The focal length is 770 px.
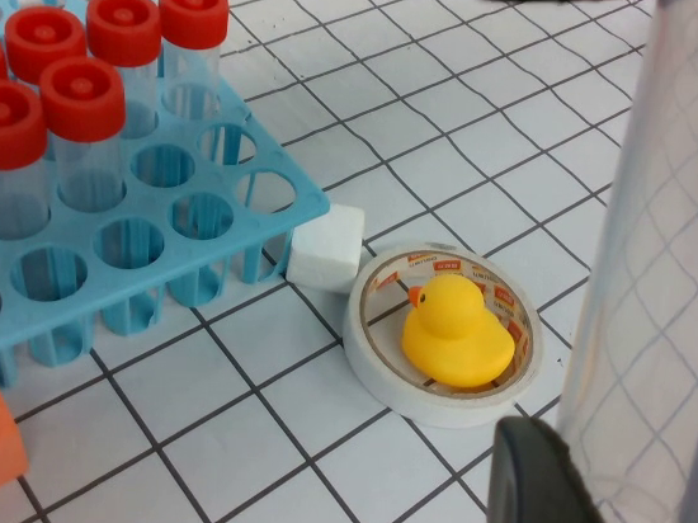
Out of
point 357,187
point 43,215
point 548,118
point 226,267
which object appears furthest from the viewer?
point 548,118

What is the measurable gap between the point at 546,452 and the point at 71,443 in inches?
9.77

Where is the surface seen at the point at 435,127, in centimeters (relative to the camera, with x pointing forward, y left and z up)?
(49.9, -5.6, 8.6)

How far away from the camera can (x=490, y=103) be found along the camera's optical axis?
532 mm

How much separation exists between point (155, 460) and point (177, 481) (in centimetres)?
1.3

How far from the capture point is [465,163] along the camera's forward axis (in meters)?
0.480

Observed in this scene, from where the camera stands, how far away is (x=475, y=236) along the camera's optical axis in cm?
43.6

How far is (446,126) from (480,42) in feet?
0.378

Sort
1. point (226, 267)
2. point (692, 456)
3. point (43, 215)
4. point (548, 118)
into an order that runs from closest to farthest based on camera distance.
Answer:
point (692, 456)
point (43, 215)
point (226, 267)
point (548, 118)

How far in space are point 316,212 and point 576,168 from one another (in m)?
0.222

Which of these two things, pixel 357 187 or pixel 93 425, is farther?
pixel 357 187

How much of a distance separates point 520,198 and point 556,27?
0.223 metres

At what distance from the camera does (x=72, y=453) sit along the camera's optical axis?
30.0cm

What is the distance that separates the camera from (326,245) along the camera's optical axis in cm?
37.6

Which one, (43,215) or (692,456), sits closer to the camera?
(692,456)

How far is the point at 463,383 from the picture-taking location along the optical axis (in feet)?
1.123

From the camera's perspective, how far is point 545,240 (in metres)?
0.445

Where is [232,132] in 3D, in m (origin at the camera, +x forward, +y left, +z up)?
(0.368, 0.055, 0.061)

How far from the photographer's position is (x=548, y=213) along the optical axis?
1.514 feet

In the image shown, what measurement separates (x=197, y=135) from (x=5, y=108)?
0.099m

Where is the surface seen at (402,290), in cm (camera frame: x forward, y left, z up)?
(39.0, -2.7, -1.4)

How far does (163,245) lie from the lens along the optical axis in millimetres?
311

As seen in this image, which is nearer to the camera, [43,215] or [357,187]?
[43,215]
